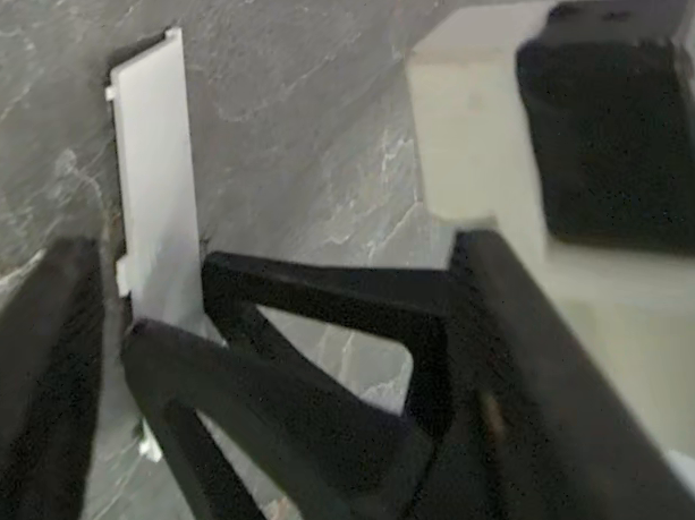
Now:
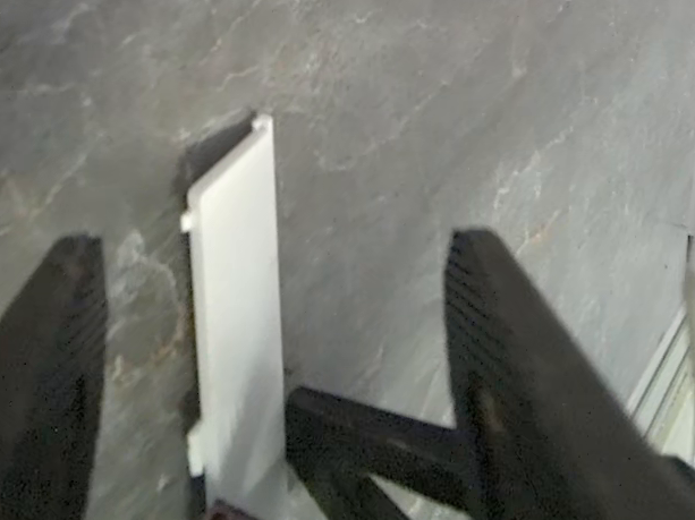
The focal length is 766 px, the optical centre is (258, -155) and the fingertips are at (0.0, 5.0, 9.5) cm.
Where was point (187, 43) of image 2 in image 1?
[106, 8]
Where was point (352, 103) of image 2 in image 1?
[244, 67]
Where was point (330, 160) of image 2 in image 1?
[228, 112]
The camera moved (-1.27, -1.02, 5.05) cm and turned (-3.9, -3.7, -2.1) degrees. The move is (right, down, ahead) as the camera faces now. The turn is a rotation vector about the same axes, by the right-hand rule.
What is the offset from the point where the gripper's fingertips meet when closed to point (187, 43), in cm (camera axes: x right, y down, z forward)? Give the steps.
Same point in image 1: (106, 8)
Lens distortion: small
Corrected for the turn = (106, 8) rotated by (3.9, 3.7, 2.1) degrees = (154, -52)
Shift in y = -52 - 43 = -95 px
Pixels from centre = -52 - (-155) = 103 px
Depth = (focal length * move down - pixels from centre * move ahead) / shift = (766 * (-1.02) - 103 * 5.05) / (-95) = (-781.32 - 520.15) / (-95) = -1301.47 / (-95) = 13.7 cm
Right of the camera: about -1.3 cm
Down from the camera: about 3.3 cm
Offset = (right, down, depth) - fingertips = (-1.3, 3.3, 13.7) - (0.0, 5.0, 9.5) = (-1.3, -1.7, 4.2) cm
Between the fingers? no
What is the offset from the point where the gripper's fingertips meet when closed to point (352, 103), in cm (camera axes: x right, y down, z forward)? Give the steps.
Same point in image 1: (244, 67)
Lens distortion: small
Corrected for the turn = (244, 67) rotated by (3.9, 3.7, 2.1) degrees = (286, 12)
Shift in y = 12 - 103 = -91 px
Pixels from centre = 12 - (-155) = 167 px
Depth = (focal length * move down - pixels from centre * move ahead) / shift = (766 * (-1.02) - 167 * 5.05) / (-91) = (-781.32 - 843.35) / (-91) = -1624.67 / (-91) = 17.9 cm
Right of the camera: about 2.2 cm
Down from the camera: about 5.6 cm
Offset = (right, down, depth) - fingertips = (2.2, 5.6, 17.9) - (0.0, 5.0, 9.5) = (2.2, 0.6, 8.4) cm
Between the fingers? no
